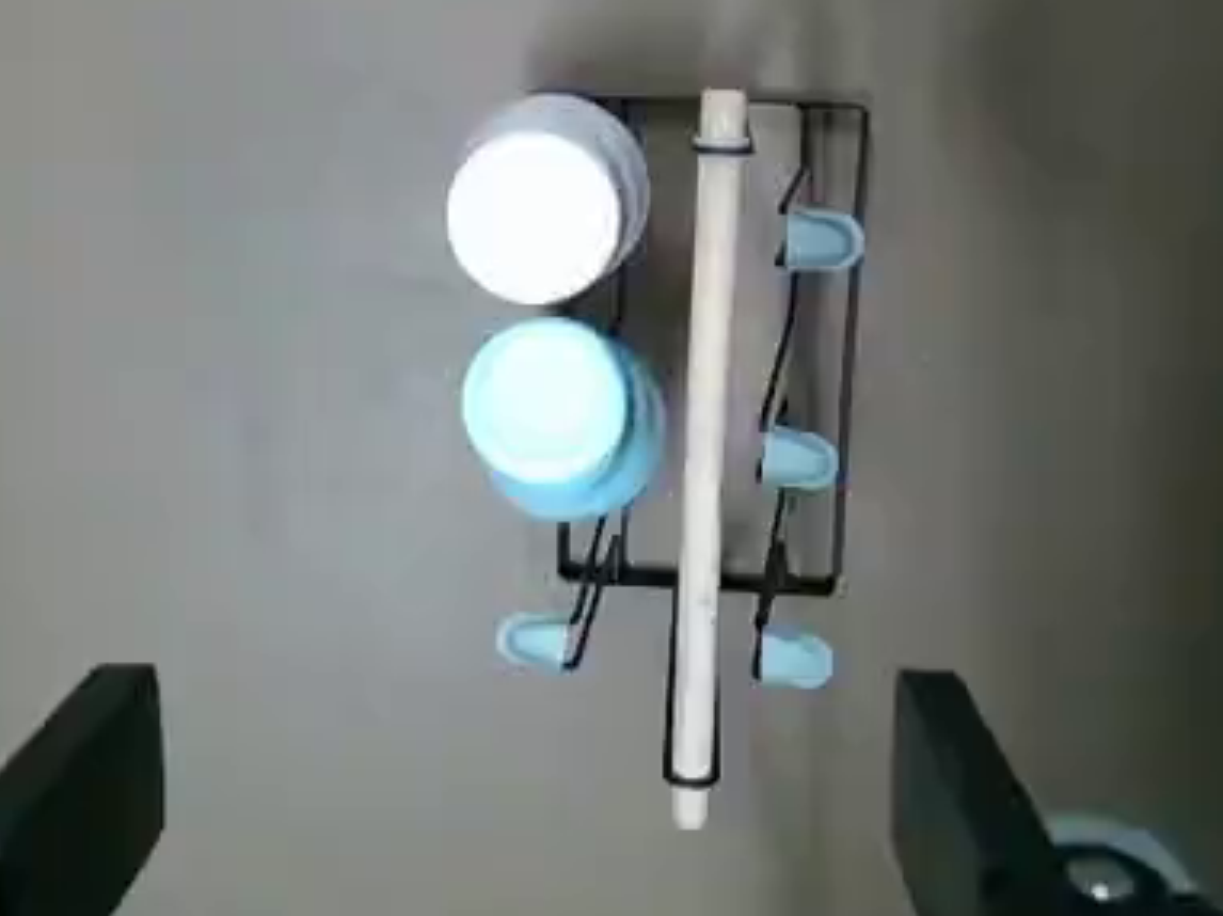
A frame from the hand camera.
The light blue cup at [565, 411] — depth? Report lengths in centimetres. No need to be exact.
It's about 42 centimetres away.
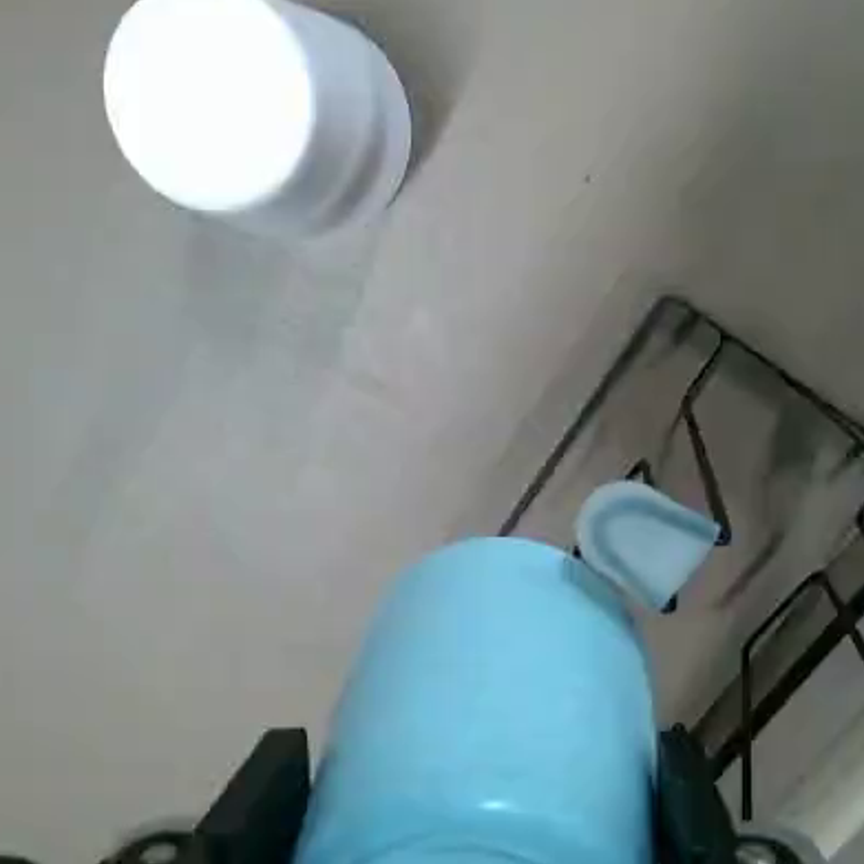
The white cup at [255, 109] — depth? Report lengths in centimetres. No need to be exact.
It's about 22 centimetres away.
